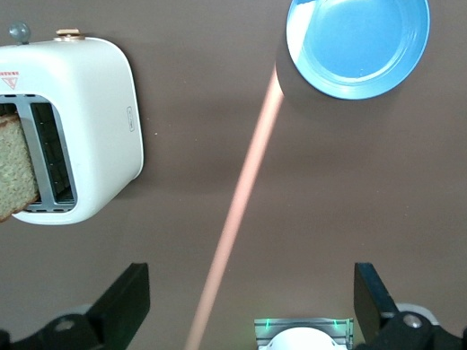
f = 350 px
fingertips to the white toaster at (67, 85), full move in tool frame pls
=> Left by 222 millimetres, up by 101 millimetres, forward by 230 millimetres
By how much should the gripper move forward to bring its tips level with the slice?
=> Approx. 229 millimetres
Going 900 millimetres along the direction the fingers point: short of the blue plate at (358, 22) still?
=> No
Gripper needs to go left or right to reach the slice?
=> Left
Would you say the blue plate is left or right of the gripper?
=> Right
